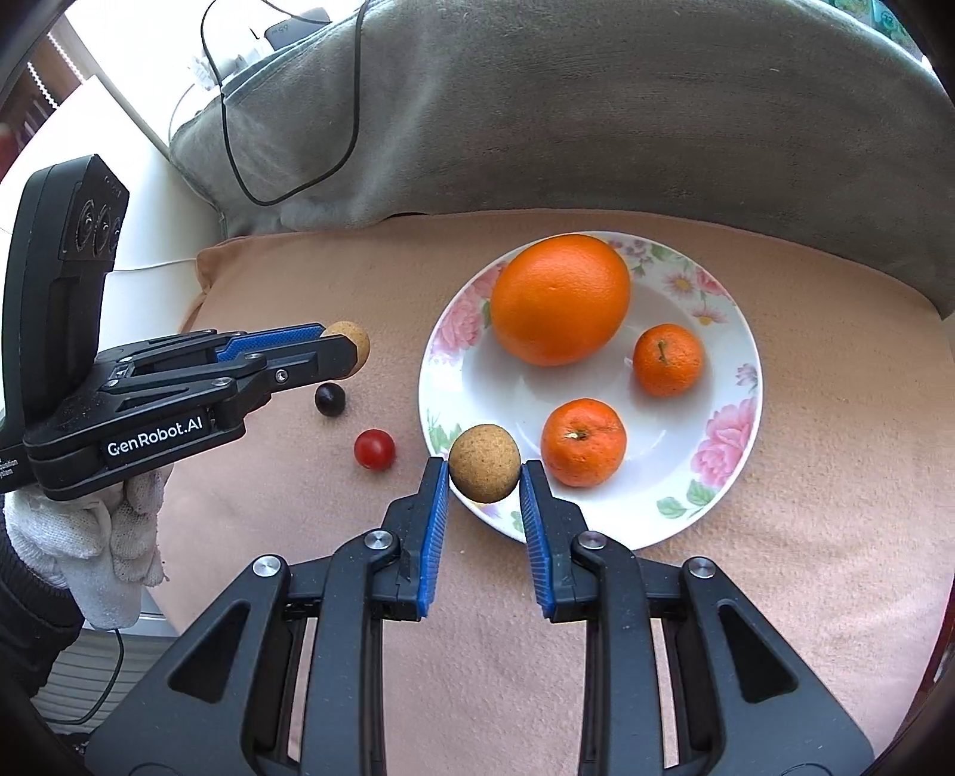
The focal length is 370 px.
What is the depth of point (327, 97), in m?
0.19
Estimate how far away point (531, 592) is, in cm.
16.2
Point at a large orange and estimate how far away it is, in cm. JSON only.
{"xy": [561, 297], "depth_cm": 16.0}
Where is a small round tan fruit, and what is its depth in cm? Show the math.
Pixel: (485, 456)
Endpoints: (462, 433), (508, 494)
Apparent span = sqrt((508 - 462)^2 + (494 - 433)^2) = 76 px
Actual span ≈ 2.5 cm
Depth = focal length * actual span / apparent span = 370 * 2.5 / 76 = 12.2 cm
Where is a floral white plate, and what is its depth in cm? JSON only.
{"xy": [691, 443], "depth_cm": 15.6}
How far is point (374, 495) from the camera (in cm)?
21.2
